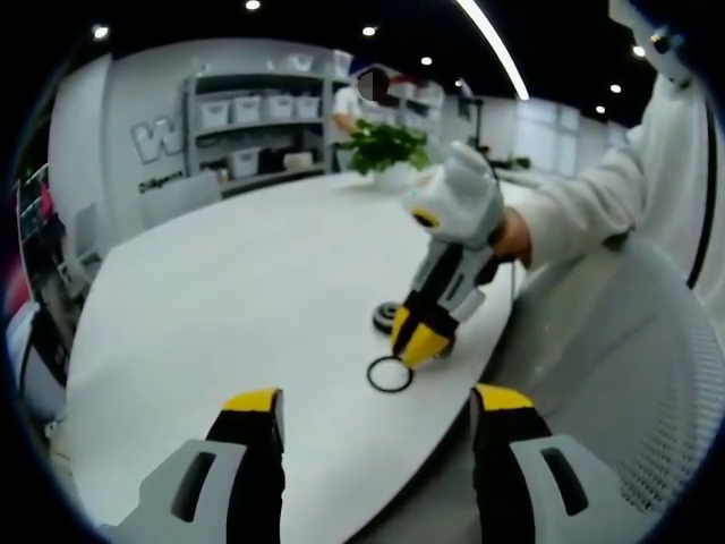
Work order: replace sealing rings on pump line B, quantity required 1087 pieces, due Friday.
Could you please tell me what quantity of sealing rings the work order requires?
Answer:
The work order requires 1087 pieces.
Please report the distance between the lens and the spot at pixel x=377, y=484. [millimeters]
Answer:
About 132 millimeters.
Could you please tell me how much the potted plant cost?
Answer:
Sorry, the photo can't show that.
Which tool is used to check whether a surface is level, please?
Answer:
A spirit level.
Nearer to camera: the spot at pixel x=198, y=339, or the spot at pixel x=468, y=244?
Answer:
The spot at pixel x=468, y=244.
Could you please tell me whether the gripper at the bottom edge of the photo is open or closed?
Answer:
It is open.
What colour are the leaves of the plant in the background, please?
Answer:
Green.
